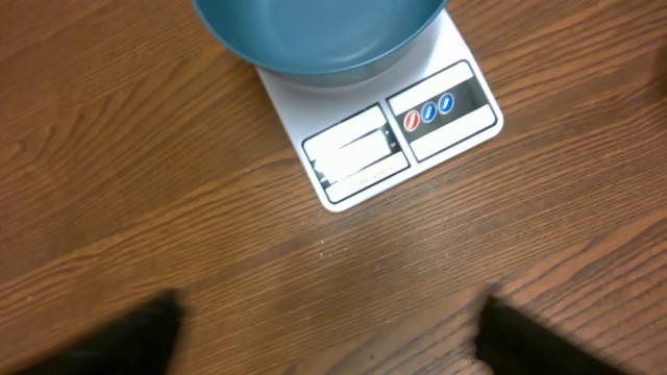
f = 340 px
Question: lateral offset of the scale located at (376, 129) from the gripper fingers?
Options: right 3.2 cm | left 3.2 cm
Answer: right 3.2 cm

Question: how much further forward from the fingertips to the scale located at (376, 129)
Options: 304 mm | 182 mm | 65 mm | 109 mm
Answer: 182 mm

